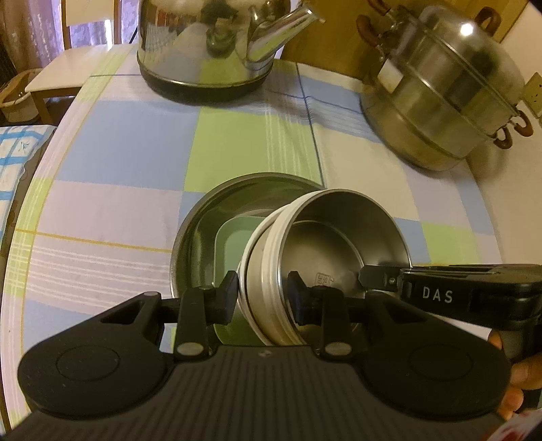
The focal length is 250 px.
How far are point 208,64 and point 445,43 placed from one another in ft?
1.068

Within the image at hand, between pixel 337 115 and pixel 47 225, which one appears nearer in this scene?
pixel 47 225

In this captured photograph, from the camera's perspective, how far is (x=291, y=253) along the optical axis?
6.87 inches

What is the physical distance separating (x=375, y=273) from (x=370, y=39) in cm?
36.5

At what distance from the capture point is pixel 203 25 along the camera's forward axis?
0.236 meters

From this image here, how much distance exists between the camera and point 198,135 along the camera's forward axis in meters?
0.311

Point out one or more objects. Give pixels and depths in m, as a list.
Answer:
- shiny kettle [210, 44]: 0.260 m
- steel plate [200, 234]: 0.229 m
- green dish [234, 241]: 0.255 m
- white-rimmed bowl [325, 237]: 0.188 m
- worktop [112, 153]: 0.267 m
- lidded steel steamer pot [440, 95]: 0.269 m

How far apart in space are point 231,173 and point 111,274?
178mm

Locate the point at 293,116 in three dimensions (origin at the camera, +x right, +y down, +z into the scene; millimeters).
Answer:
(44, -156, 375)

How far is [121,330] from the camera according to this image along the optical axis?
61 millimetres

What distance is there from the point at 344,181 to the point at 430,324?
0.958ft

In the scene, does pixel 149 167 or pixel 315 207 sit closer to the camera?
pixel 315 207

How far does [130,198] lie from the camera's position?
0.249m

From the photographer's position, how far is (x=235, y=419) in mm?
38

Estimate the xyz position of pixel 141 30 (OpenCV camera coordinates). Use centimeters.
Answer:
(-16.9, -25.3, 24.4)

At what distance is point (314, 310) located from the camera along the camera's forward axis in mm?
99

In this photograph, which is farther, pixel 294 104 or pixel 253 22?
pixel 294 104

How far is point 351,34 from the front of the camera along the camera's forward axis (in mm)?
398
